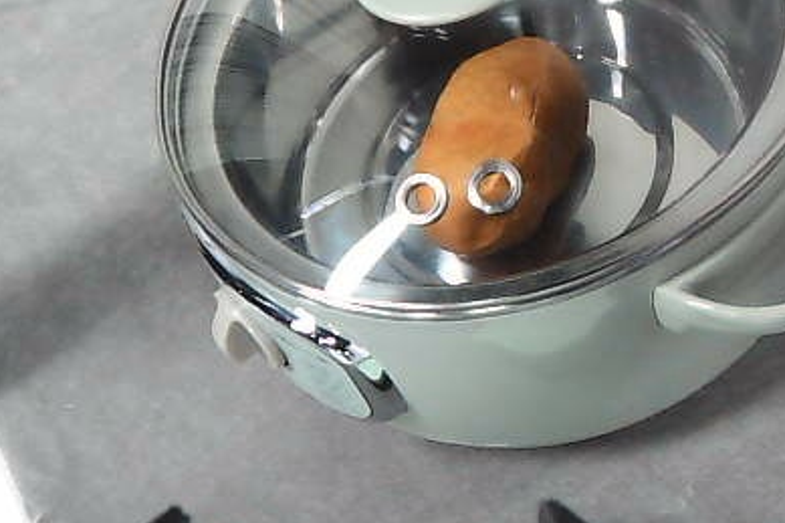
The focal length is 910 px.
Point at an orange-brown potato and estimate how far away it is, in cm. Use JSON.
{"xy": [515, 101], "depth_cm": 33.8}
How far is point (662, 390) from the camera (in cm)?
32.8
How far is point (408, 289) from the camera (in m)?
0.281
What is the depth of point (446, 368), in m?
0.298
